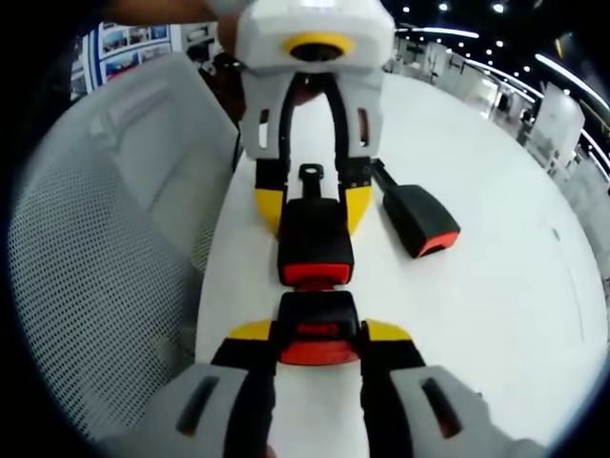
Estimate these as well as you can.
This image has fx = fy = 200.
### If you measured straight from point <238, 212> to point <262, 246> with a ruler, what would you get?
Around 5.1 centimeters.

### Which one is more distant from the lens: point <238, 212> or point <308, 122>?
I'd go with point <308, 122>.

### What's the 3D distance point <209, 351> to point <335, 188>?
Estimated: 19.5 centimeters.

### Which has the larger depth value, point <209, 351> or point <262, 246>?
Point <262, 246> is more distant.

